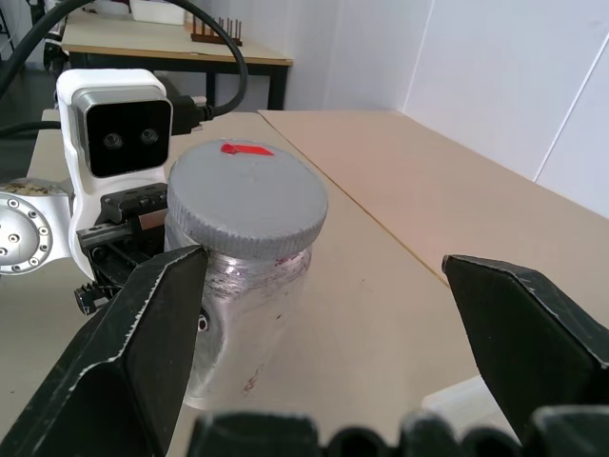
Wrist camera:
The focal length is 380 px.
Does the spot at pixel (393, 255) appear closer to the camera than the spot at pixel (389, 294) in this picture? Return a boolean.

False

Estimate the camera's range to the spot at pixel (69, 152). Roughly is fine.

176 mm

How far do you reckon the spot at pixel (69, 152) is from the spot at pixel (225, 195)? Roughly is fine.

108 mm

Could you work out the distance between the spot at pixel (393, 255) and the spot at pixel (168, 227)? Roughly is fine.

336 mm

